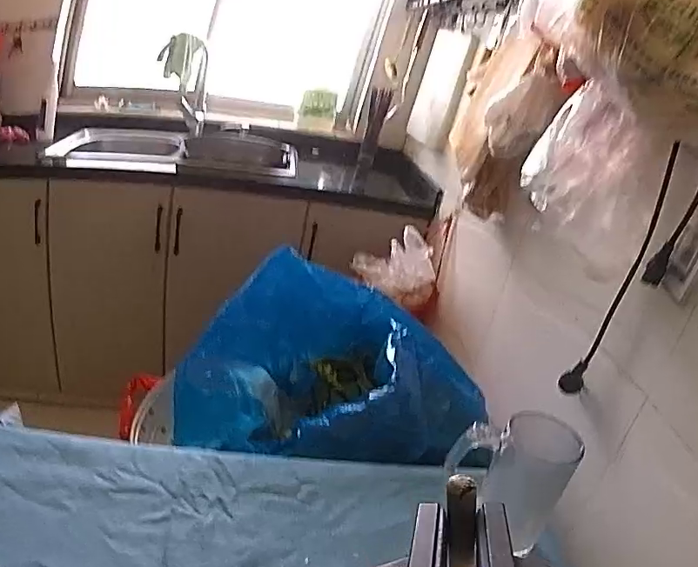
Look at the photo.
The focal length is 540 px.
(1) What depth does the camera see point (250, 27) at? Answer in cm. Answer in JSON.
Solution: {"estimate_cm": 177.8}
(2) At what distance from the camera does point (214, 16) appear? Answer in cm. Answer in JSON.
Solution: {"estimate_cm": 173.3}
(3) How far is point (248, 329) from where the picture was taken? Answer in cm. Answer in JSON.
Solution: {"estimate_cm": 77.3}
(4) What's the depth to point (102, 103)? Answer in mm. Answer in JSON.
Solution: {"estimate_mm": 1780}
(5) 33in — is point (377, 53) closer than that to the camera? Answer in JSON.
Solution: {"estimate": false}
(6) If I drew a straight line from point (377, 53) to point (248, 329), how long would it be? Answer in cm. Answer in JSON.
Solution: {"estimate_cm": 134.9}
